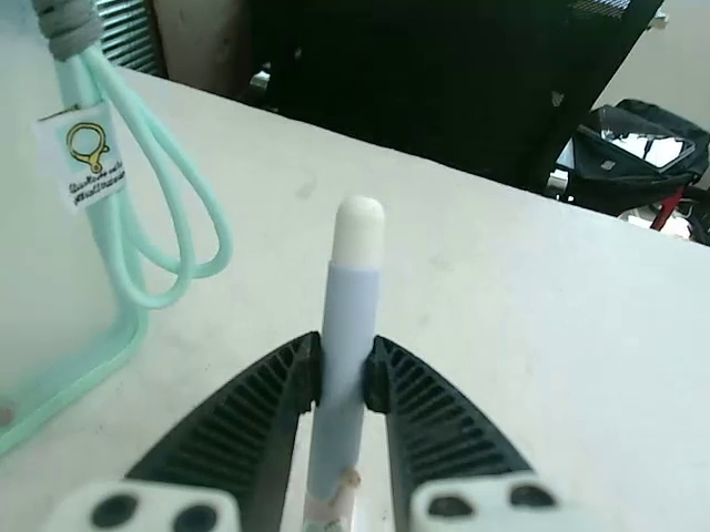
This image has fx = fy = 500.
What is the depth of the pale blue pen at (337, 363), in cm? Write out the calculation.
Physical span ≈ 1.1 cm
Edge pixels: (321, 362), (363, 367)
Span in the image = sqrt((363 - 321)^2 + (367 - 362)^2) = 42 px
Distance from the camera = focal length * physical span / span in the image = 500 * 1.1 / 42 = 13.1 cm
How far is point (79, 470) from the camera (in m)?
0.211
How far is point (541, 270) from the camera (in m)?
0.379
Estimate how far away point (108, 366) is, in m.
0.249
